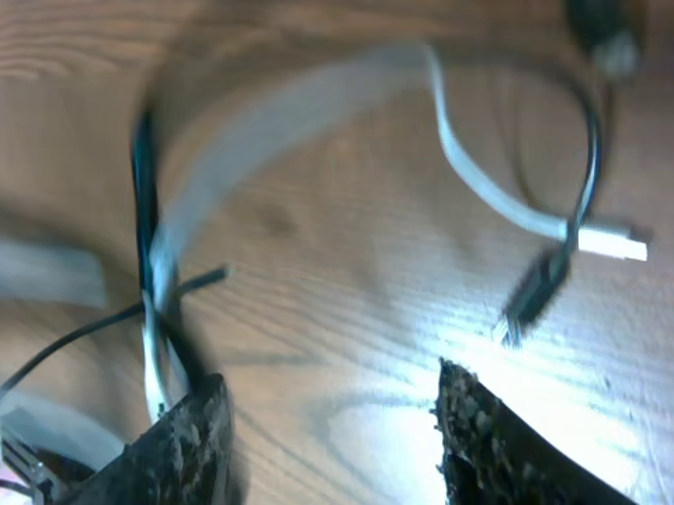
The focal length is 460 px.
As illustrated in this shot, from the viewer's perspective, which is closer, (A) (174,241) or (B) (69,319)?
(A) (174,241)

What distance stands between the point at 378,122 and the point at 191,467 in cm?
19.7

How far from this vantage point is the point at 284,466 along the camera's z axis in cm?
30.2

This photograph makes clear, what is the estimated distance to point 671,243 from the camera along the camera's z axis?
0.569 ft

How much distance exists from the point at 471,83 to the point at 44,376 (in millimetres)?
529

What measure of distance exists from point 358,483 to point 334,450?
2.2cm

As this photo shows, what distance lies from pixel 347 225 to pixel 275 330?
8.8 cm

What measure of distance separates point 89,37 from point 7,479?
520mm

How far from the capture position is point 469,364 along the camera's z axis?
222mm

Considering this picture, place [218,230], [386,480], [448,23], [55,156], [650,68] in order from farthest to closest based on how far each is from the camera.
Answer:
[55,156], [218,230], [386,480], [448,23], [650,68]

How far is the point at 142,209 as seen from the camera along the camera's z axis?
35.4 centimetres

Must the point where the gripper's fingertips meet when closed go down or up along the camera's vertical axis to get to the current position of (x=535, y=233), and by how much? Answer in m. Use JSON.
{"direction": "up", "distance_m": 0.043}

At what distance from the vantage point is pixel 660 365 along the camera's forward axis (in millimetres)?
180

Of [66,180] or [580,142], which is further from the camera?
[66,180]

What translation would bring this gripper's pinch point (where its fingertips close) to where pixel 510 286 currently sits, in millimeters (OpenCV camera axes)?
(81, -19, 112)

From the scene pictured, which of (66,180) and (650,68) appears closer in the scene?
(650,68)

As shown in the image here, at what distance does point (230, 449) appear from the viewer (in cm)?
32.9

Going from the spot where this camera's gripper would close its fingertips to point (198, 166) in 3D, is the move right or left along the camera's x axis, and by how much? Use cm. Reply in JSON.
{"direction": "left", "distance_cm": 9.2}

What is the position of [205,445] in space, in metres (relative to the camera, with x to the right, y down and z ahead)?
(-0.022, 0.032, 0.076)

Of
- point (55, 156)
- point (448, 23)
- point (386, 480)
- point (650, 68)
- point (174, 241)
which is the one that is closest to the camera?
point (650, 68)

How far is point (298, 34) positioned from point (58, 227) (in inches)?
12.81

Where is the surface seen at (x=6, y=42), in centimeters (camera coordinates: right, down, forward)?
(-34.0, -21.6, 45.1)

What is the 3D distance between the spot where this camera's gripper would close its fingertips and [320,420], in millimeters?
196

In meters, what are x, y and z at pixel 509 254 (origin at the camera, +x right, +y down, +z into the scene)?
(0.077, 0.001, 0.206)

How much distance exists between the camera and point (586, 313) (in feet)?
0.629

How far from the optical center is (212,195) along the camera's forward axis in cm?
30.7

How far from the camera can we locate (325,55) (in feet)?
0.805
